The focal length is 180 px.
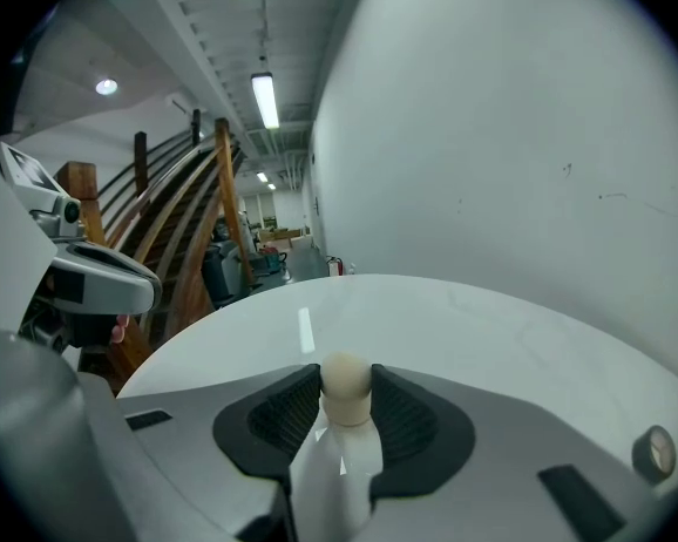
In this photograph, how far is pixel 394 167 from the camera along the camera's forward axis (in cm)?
64.5

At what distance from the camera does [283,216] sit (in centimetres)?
392.4

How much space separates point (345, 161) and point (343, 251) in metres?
0.826

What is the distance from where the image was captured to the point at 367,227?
1.049 metres

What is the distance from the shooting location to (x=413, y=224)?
60.5 cm

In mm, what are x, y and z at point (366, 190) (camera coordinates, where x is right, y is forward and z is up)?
(155, 972, 463)

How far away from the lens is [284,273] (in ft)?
9.357

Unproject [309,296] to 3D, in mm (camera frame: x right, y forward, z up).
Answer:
(-57, 336, -48)

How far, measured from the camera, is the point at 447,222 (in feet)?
1.448

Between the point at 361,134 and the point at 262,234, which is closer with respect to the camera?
the point at 361,134

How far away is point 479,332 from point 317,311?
0.780 feet

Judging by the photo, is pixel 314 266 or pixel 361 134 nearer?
pixel 361 134

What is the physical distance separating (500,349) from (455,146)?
1.534 ft

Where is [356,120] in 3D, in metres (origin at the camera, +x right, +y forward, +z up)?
(0.093, 0.907, 0.922)

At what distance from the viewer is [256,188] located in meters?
3.572

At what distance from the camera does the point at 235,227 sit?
2.276 metres

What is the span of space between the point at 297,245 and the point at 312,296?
152.47 inches

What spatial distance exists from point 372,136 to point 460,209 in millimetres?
649

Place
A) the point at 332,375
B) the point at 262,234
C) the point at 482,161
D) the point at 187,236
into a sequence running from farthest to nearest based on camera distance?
the point at 262,234, the point at 187,236, the point at 482,161, the point at 332,375

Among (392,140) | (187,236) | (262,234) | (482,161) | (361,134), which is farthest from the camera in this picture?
(262,234)

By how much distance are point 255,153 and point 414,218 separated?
3972 mm

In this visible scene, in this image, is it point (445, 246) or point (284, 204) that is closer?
point (445, 246)

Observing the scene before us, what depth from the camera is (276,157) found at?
3.354 m
